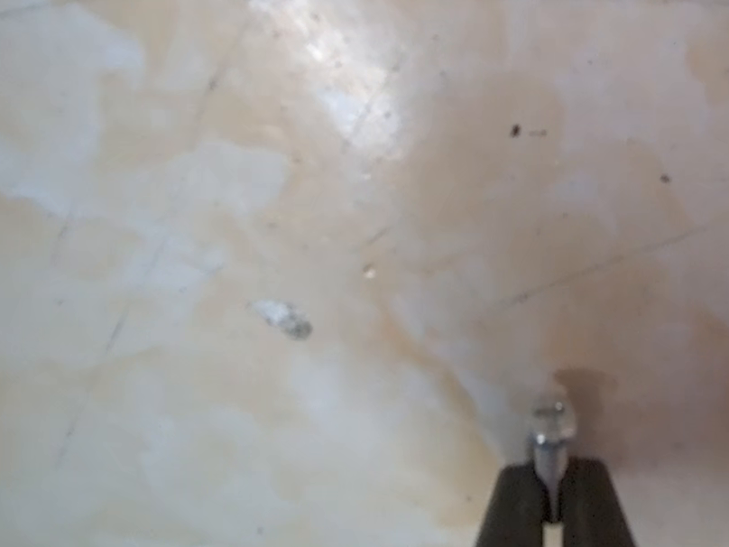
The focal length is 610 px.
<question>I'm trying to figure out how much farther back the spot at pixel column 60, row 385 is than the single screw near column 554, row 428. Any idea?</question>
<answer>2.1 centimeters.</answer>
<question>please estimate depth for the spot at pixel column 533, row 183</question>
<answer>7.8 centimeters.</answer>
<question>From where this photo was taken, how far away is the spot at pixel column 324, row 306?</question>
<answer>9.7 centimeters.</answer>
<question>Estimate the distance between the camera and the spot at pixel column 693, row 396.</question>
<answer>8.9 centimeters.</answer>
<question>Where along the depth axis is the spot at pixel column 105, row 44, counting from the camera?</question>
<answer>8.4 centimeters.</answer>
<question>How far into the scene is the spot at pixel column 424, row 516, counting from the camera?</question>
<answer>11.7 centimeters.</answer>
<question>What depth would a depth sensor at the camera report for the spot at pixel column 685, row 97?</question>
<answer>6.6 centimeters.</answer>
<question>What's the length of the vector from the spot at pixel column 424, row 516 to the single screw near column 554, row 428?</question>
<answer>3.1 centimeters.</answer>
